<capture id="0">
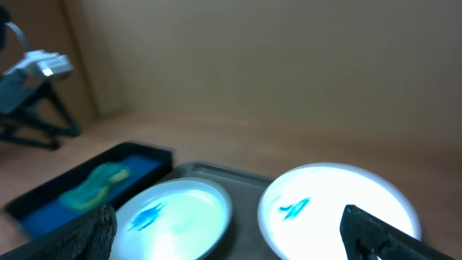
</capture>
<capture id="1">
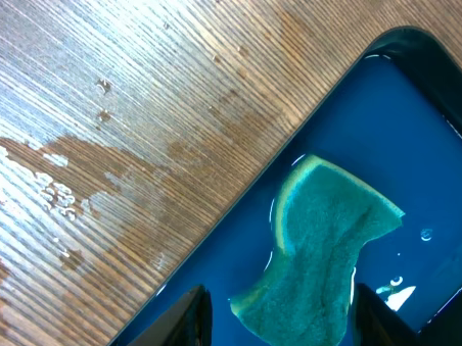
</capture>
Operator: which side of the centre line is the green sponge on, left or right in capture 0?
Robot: left
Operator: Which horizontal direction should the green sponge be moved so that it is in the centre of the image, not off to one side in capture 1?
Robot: left
